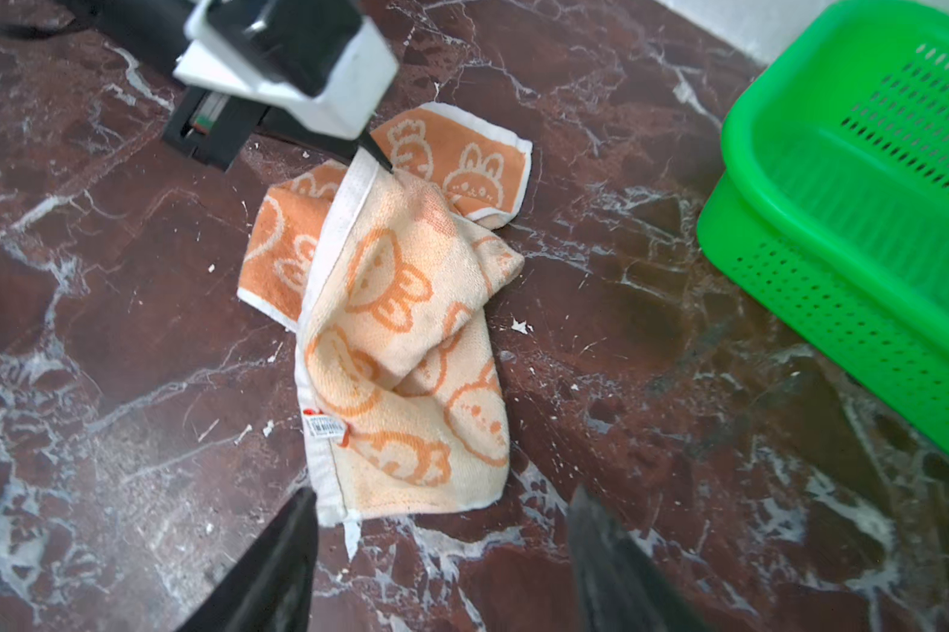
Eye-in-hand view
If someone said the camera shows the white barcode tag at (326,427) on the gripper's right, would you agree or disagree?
Disagree.
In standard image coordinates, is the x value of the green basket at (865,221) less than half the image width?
No.
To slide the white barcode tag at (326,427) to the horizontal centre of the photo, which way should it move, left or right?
Right.
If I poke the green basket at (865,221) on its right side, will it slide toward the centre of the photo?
Yes.
